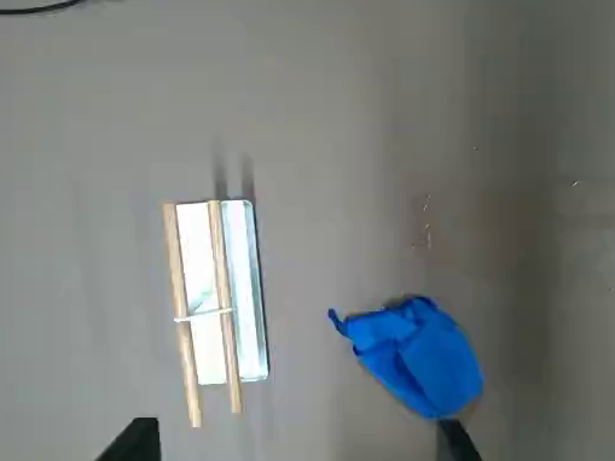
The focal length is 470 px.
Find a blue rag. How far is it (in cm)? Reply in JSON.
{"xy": [411, 345], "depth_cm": 60.4}
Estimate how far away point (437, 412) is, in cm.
62.6
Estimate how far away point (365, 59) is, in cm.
57.7
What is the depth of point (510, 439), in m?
0.66
